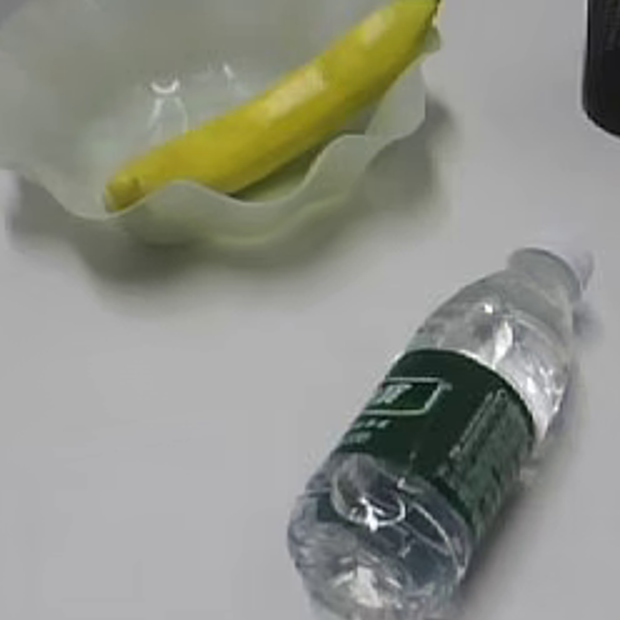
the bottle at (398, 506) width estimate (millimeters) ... 56
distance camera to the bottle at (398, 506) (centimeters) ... 37.7
